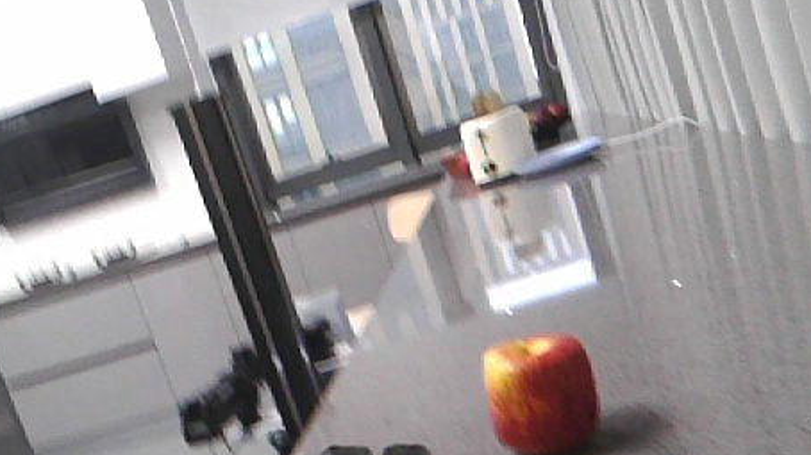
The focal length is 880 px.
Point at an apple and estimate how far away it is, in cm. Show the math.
Pixel: (540, 379)
Endpoints: (530, 338), (553, 452)
Size in pixels = sqrt((553 - 530)^2 + (452 - 338)^2) = 116 px
Actual size ≈ 6.9 cm
Distance from the camera = focal length * actual size / size in pixels = 880 * 6.9 / 116 = 52.3 cm
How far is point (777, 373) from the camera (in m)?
0.54
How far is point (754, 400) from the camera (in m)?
0.51
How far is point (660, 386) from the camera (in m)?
0.58
